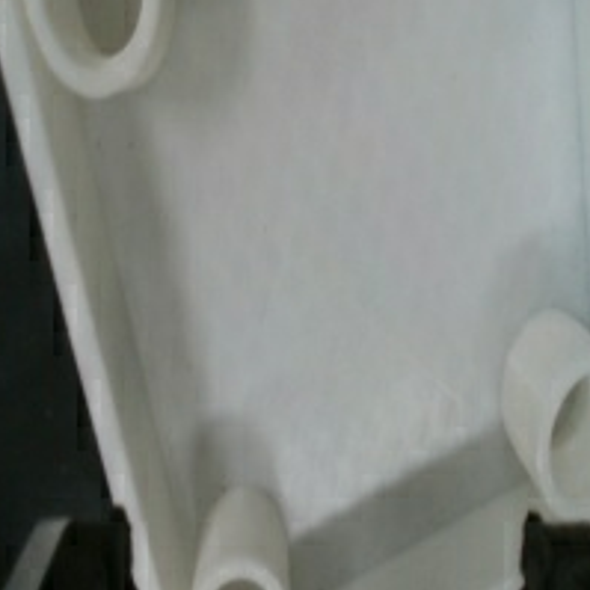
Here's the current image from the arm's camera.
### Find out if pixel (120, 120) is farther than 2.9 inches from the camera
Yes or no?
yes

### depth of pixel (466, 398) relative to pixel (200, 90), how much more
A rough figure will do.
1 inch

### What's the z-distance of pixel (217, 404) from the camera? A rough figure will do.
6 inches

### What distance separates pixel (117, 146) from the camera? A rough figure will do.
6 inches

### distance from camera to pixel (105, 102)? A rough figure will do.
6 inches

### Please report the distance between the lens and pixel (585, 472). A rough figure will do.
6 inches

